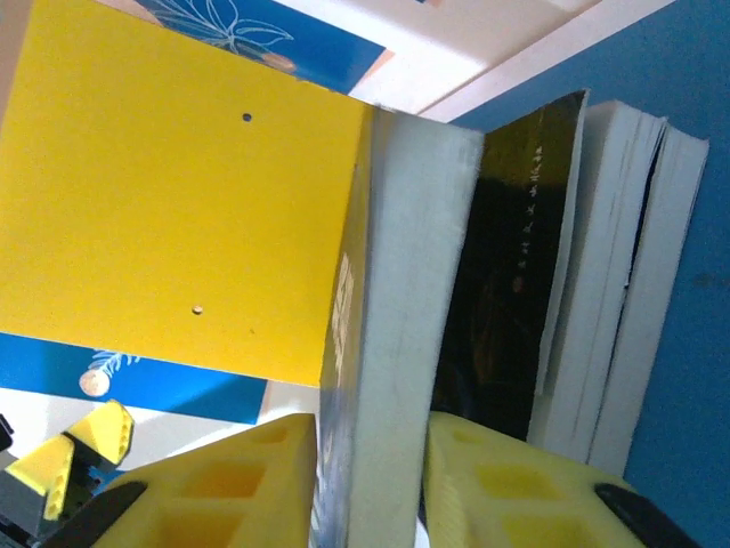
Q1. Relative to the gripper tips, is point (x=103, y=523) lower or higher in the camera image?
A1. lower

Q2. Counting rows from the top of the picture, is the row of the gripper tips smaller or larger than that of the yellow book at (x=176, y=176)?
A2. larger

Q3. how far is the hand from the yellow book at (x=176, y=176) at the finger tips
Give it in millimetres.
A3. approx 244 millimetres

